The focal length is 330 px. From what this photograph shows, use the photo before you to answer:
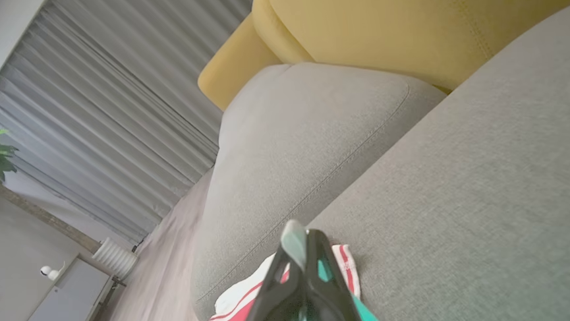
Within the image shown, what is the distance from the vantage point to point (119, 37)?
10.878 feet

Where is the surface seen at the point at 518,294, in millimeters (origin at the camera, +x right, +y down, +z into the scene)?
(103, 58, 129)

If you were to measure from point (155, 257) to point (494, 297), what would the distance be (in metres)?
2.902

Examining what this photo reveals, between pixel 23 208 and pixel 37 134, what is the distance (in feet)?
2.980

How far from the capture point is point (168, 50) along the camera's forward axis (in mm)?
3394

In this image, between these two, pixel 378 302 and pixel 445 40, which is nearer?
pixel 378 302

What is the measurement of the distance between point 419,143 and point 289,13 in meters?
1.034

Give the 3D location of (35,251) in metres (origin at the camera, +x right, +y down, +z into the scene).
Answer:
(-2.185, 0.791, 2.809)

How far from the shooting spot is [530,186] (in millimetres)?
166

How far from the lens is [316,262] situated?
0.083m

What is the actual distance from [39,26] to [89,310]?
8.540ft

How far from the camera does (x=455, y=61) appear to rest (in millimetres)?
476

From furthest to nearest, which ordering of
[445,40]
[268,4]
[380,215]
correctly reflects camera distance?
[268,4] > [445,40] > [380,215]

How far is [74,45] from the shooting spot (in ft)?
10.796

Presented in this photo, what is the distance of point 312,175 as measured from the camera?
1.647 ft

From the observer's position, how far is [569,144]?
0.170m

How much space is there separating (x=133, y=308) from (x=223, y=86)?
1783 mm

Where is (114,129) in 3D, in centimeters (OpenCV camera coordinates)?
(-175.5, -30.7, 352.8)

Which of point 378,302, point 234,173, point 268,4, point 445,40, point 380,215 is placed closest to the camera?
point 378,302

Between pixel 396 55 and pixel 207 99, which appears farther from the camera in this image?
pixel 207 99

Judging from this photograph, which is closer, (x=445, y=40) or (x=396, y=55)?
(x=445, y=40)

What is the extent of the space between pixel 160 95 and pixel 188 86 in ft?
0.960

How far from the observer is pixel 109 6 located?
324.1 cm
